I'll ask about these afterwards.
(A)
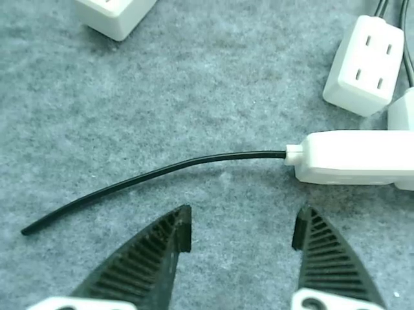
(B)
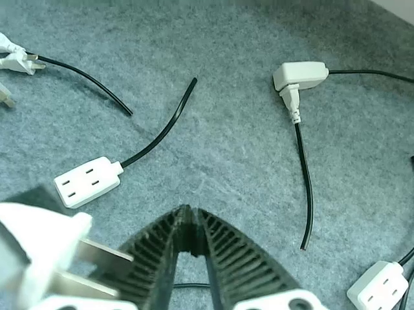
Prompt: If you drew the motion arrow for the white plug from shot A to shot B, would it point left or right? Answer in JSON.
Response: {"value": "left"}

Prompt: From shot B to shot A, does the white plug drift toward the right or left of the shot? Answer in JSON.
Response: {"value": "right"}

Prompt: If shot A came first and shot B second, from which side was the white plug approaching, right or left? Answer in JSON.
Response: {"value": "right"}

